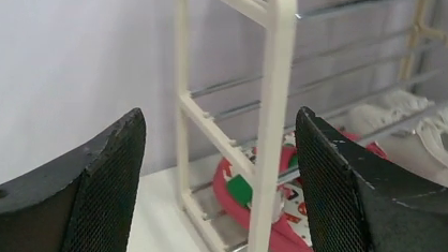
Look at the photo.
1. Looking at the image, does the flip-flops located at (289, 240) sit to the right of the end effector?
[a] Yes
[b] No
[a] Yes
2. how far till the fingertips are even with the flip-flops located at (289, 240)
[a] 100 millimetres
[b] 64 millimetres
[b] 64 millimetres
